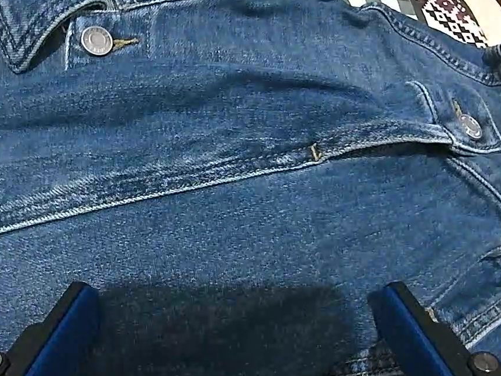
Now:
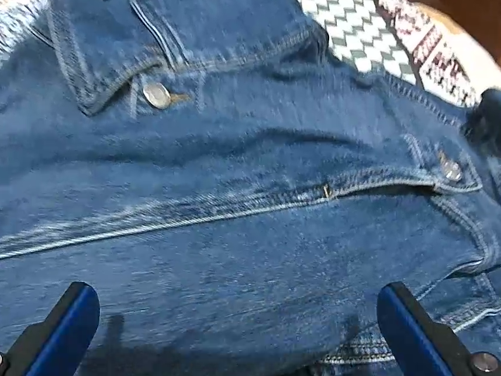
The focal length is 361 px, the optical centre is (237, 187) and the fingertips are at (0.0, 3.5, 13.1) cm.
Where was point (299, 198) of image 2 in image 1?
[278, 161]
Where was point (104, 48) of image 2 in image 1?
out of view
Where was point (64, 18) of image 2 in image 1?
out of view
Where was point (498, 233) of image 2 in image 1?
out of view
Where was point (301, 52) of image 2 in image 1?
out of view
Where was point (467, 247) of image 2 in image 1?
[494, 225]
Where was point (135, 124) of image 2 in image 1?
[67, 78]
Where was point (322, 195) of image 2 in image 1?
[310, 157]
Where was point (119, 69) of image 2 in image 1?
[51, 14]
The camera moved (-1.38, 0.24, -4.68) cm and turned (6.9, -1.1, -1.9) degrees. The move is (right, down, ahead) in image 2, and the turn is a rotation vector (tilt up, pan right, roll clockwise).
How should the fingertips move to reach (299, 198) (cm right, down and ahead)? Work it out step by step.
In image 1: (278, 161)
Lens distortion: small
Corrected for the turn = (278, 161) rotated by (-6.9, 1.1, 1.9) degrees = (285, 206)
Parallax in x = 285 − 299 = -14 px
Pixels from centre = 285 − 237 = 48 px
Depth = (focal length × move right − pixels from centre × move ahead) / parallax = (361 × (-1.38) − 48 × (-4.68)) / (-14) = (-498.18 − (-224.64)) / (-14) = -273.54 / (-14) = 19.5 cm
Right of the camera = (x − centre x) × depth / focal length = (299 − 237) × 19.5 / 361 = 3.3 cm
Down from the camera = (y − centre y) × depth / focal length = (198 − 187) × 19.5 / 361 = 0.6 cm
From the fingertips = (right, down, depth) − fingertips = (3.3, 0.6, 19.5) − (0.0, 3.5, 13.1) = (3.3, -2.9, 6.4) cm
Is that point where the fingertips would close? no
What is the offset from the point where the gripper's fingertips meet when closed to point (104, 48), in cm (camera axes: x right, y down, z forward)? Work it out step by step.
In image 1: out of view, so can't triangulate
Depth by eye ≈ 19.6 cm
Right of the camera ≈ -8.0 cm
Down from the camera ≈ -8.4 cm
From the fingertips = (right, down, depth) − fingertips = (-8.0, -8.4, 19.6) − (0.0, 3.5, 13.1) = (-8.0, -11.9, 6.5) cm
Is that point where the fingertips would close? no
